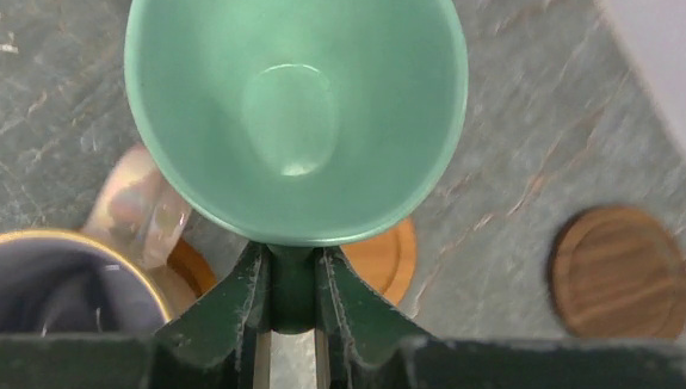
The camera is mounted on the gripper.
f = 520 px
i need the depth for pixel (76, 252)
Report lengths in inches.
6.1 inches
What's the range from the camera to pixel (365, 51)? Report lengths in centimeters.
14.9 centimeters
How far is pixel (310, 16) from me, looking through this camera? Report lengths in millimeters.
149 millimeters
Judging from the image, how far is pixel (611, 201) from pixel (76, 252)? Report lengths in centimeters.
30.2 centimeters
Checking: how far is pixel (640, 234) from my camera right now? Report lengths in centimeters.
32.2 centimeters
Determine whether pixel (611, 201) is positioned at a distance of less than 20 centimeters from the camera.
no
